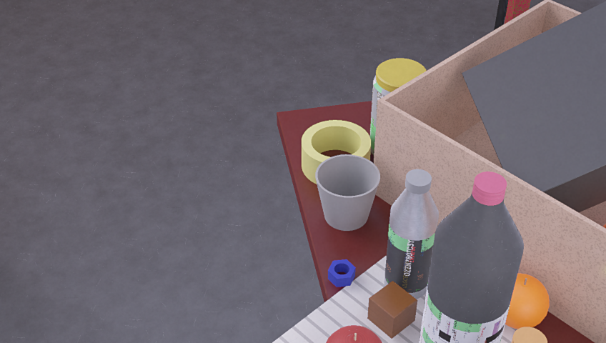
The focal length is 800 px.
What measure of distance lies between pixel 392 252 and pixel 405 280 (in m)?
0.044

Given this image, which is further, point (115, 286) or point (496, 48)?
point (115, 286)

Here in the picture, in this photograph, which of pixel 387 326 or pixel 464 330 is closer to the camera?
pixel 464 330

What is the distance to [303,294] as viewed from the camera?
79.76 inches

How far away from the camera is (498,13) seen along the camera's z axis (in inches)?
103.23

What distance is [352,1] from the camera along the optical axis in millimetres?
3141

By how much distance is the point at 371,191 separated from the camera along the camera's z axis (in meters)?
1.084

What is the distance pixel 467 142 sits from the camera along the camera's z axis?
1.275 m

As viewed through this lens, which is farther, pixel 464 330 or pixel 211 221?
pixel 211 221

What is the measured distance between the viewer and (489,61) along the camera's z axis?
3.734ft

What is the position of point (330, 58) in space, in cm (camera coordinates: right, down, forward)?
(9.8, -40.0, 283.4)

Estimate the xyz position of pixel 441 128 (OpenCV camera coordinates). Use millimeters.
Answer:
(214, -67, 1235)

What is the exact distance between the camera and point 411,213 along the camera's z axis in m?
0.946

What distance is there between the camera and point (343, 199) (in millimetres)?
1077

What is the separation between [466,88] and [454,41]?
1745 mm

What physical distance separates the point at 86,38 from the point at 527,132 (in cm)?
224.0

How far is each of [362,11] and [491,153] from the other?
1.922 meters

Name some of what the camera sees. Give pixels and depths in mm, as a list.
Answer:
- cup (346,183): 1161 mm
- bottle (473,268): 765 mm
